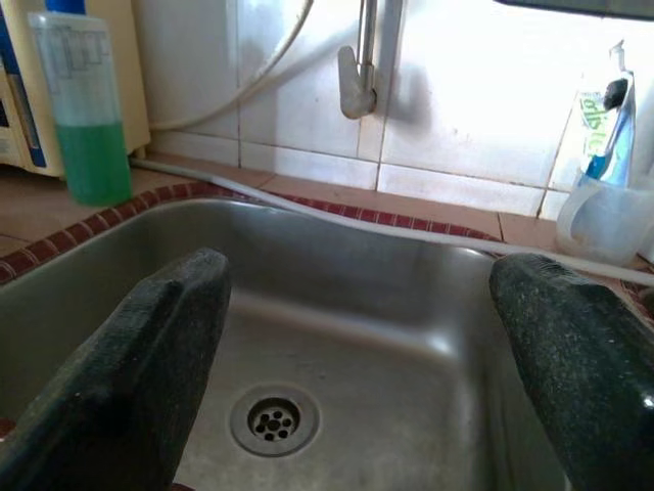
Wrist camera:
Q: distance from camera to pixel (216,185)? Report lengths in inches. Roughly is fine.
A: About 19 in.
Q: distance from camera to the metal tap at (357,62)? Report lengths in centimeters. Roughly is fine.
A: About 42 cm.
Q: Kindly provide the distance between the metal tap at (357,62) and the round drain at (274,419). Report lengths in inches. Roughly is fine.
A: It comes to 14 in.
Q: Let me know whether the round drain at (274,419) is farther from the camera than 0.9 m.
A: no
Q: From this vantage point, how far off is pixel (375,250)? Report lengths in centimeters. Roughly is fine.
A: Close to 43 cm.
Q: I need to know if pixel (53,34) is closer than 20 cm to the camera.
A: no
